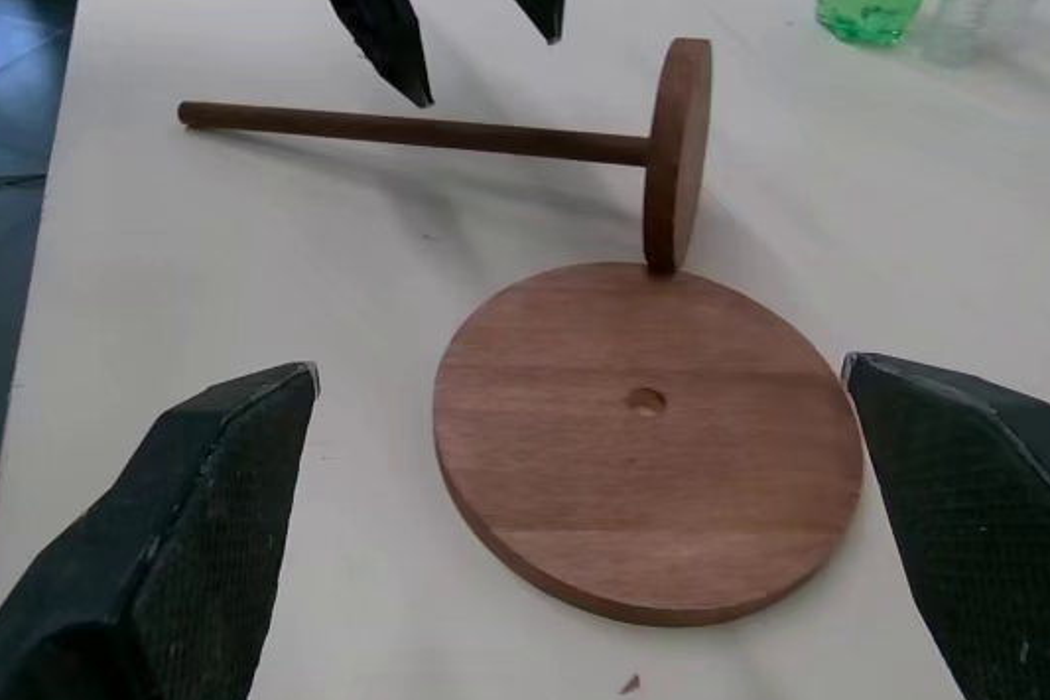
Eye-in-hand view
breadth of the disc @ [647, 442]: 137 mm.
